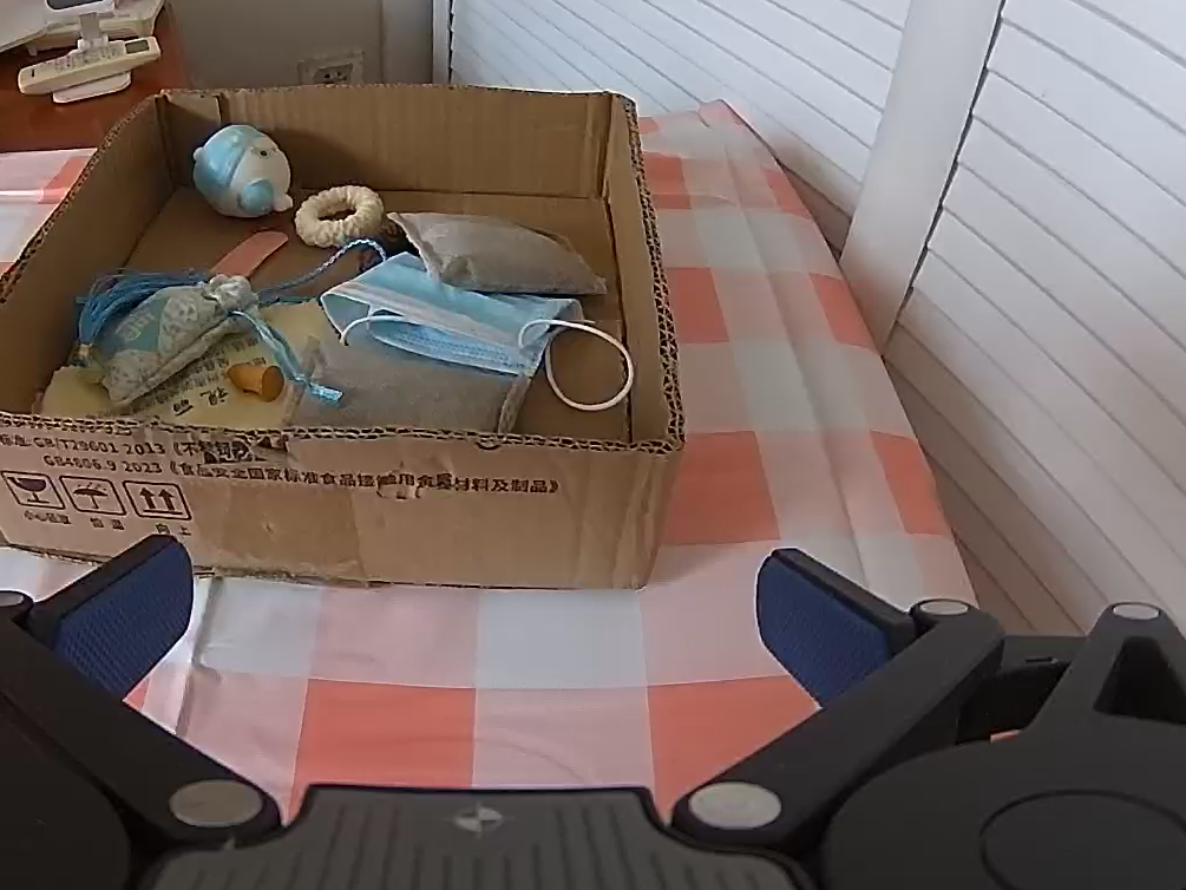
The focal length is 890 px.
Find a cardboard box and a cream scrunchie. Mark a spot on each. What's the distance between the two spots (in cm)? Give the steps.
Cardboard box: pixel (556, 503), depth ≈ 26.3 cm
Cream scrunchie: pixel (353, 210), depth ≈ 45.5 cm
Difference across the image ≈ 14.7 cm
Depth difference = 45.5 - 26.3 = 19.2 cm
Straight-line distance = sqrt(difference across the image^2 + depth difference^2) = sqrt(14.7^2 + 19.2^2) = 24.2 cm
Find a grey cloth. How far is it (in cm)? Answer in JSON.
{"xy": [471, 253], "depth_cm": 36.7}
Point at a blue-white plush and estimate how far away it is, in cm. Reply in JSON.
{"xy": [242, 172], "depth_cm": 42.1}
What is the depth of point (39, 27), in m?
0.776
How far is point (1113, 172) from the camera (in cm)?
28.4
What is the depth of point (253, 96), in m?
0.443
